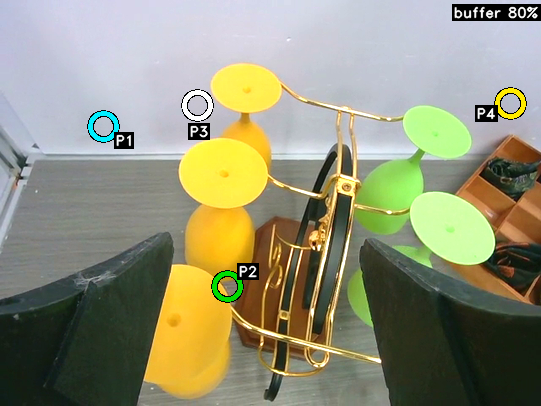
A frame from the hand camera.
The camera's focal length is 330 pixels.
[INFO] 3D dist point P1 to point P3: 17.4 cm
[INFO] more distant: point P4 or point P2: point P4
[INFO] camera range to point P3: 56.2 cm
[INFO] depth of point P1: 58.0 cm
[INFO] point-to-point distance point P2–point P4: 62.2 cm
